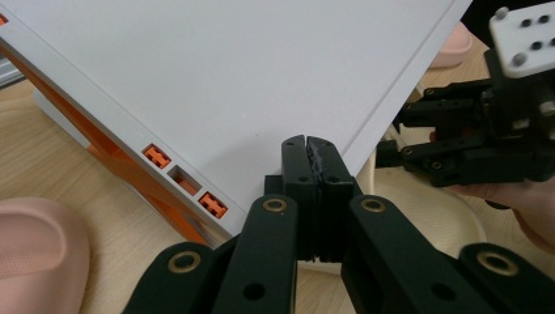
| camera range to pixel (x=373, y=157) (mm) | 211 |
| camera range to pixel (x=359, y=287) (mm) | 72 |
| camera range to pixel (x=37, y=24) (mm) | 110 |
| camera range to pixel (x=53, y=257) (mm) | 197 |
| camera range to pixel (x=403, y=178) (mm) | 305 |
